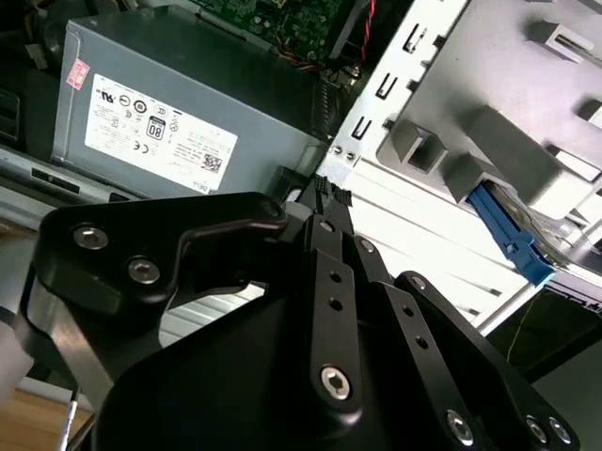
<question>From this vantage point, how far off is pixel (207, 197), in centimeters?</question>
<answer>10.2</answer>
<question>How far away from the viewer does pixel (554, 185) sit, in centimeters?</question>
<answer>22.1</answer>
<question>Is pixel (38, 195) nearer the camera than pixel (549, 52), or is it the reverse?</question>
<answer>pixel (38, 195)</answer>
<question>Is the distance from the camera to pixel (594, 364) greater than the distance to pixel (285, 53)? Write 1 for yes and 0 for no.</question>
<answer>1</answer>
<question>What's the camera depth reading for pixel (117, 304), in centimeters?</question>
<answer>6.6</answer>
